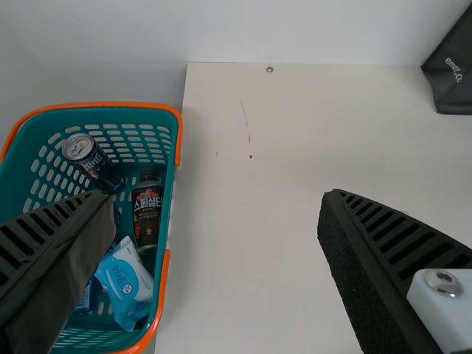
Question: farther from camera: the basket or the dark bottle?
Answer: the dark bottle

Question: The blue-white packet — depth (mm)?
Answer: 483 mm

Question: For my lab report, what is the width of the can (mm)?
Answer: 51 mm

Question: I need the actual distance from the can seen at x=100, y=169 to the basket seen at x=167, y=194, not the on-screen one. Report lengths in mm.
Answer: 201 mm

